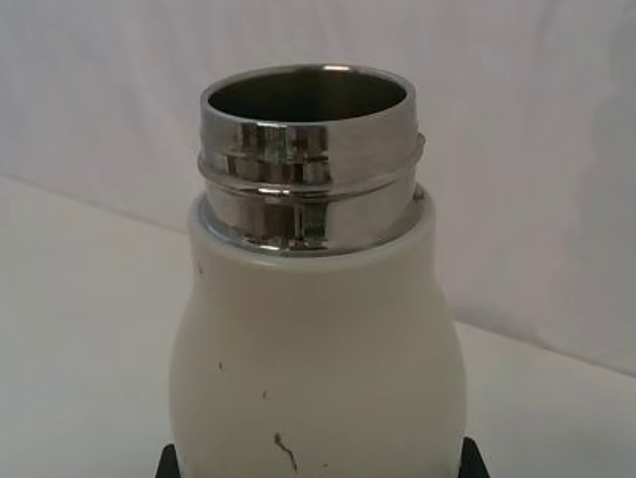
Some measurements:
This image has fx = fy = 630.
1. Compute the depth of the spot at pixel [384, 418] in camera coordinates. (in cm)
Approximately 12.4 centimeters.
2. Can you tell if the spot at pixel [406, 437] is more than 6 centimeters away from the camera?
Yes.
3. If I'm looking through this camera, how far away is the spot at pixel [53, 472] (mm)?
Approximately 317 millimeters.
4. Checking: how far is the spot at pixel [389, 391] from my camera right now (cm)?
Approximately 12.4 centimeters.
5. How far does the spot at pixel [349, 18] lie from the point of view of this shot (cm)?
Approximately 35.9 centimeters.
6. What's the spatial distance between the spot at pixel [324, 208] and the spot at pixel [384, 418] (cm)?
Approximately 4.5 centimeters.
